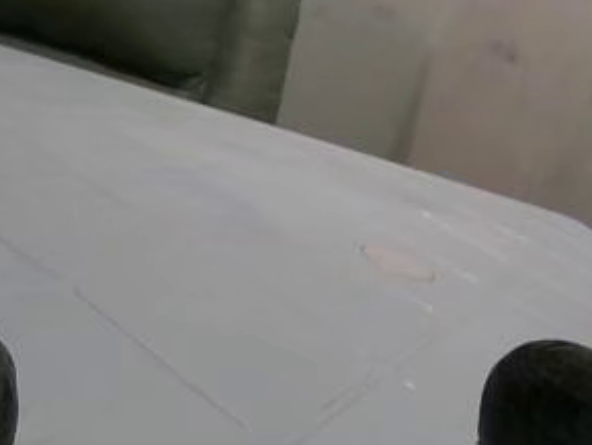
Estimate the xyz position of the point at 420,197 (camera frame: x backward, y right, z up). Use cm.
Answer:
(-78.2, 11.2, 2.1)

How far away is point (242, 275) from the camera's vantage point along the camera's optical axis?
410mm

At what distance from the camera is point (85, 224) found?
40.1 centimetres

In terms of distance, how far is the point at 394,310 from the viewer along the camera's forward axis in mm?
445

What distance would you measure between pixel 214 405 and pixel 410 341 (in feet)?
0.515

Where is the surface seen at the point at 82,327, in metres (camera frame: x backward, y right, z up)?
(-0.294, -0.077, -0.038)

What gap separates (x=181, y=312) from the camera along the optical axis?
0.339 m

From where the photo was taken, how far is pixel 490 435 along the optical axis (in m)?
0.106

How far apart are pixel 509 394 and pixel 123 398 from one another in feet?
0.584

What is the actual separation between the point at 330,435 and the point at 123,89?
561 millimetres

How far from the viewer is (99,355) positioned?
10.93 inches

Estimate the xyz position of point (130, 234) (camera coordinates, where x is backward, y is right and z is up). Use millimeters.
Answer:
(-411, -83, -6)

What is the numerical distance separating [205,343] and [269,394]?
3.7 cm

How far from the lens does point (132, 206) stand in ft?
1.504

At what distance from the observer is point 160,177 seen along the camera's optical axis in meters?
0.538

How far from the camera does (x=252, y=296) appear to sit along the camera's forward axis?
1.275ft
